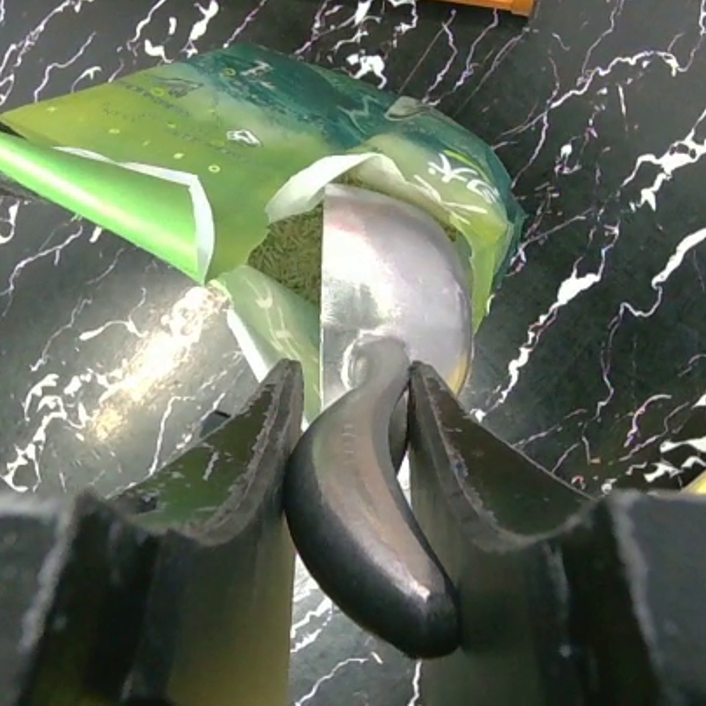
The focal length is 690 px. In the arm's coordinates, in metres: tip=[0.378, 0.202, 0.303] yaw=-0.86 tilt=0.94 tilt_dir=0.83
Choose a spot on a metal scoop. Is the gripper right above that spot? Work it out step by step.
Metal scoop: pixel (397, 304)
Where the gripper would land: (358, 383)
Error right in the picture ≈ 0.006 m
Error up in the picture ≈ 0.018 m
Picture right, in the arm's axes = (cos(yaw), sin(yaw)) = (cos(-0.86), sin(-0.86)) = (0.652, -0.758)
Picture up, in the arm's axes = (-sin(yaw), cos(yaw)) = (0.758, 0.652)
Move = error right × picture right + error up × picture up = 0.006 × (0.652, -0.758) + 0.018 × (0.758, 0.652) = (0.018, 0.007) m
New position = tip + move = (0.378, 0.202) + (0.018, 0.007) = (0.396, 0.209) m
Distance to move = √(0.018² + 0.007²) = 0.019 m
Lined up (within 0.02 m)? 0.019 < 0.02, so yes
